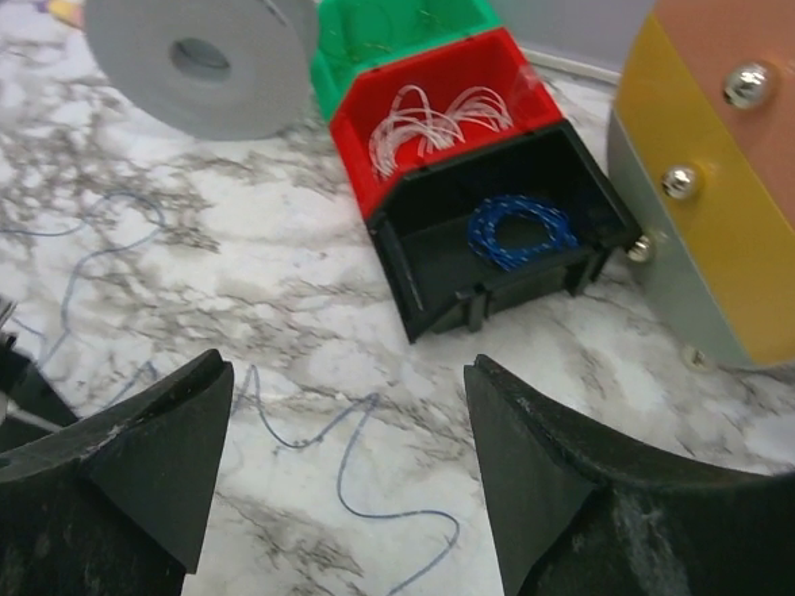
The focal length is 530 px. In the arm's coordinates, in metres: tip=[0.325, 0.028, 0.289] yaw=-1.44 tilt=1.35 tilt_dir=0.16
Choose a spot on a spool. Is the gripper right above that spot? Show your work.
Spool: pixel (207, 50)
Going straight down, the gripper lands at: (409, 495)
Offset right in the image ≈ -0.163 m
Offset up in the image ≈ 0.377 m
Image right, in the arm's axes = (cos(yaw), sin(yaw)) = (cos(-1.44), sin(-1.44)) = (0.130, -0.991)
Image up, in the arm's axes = (-sin(yaw), cos(yaw)) = (0.991, 0.130)
Move = offset right × image right + offset up × image up = -0.163 × (0.130, -0.991) + 0.377 × (0.991, 0.130) = (0.352, 0.211) m
Target = tip + move = (0.325, 0.028) + (0.352, 0.211) = (0.677, 0.239) m
Distance to move = √(0.352² + 0.211²) = 0.410 m
Lined up (within 0.02 m)? 0.410 ≥ 0.02, so no
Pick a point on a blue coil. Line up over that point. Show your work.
Blue coil: pixel (484, 223)
Going straight down, the gripper lands at: (409, 495)
Offset right in the image ≈ 0.077 m
Offset up in the image ≈ 0.225 m
Image right, in the arm's axes = (cos(yaw), sin(yaw)) = (cos(-1.44), sin(-1.44)) = (0.130, -0.991)
Image up, in the arm's axes = (-sin(yaw), cos(yaw)) = (0.991, 0.130)
Move = offset right × image right + offset up × image up = 0.077 × (0.130, -0.991) + 0.225 × (0.991, 0.130) = (0.233, -0.047) m
Target = tip + move = (0.325, 0.028) + (0.233, -0.047) = (0.558, -0.019) m
Distance to move = √(0.233² + (-0.047)²) = 0.238 m
Lined up already (within 0.02 m)? 0.238 ≥ 0.02, so no
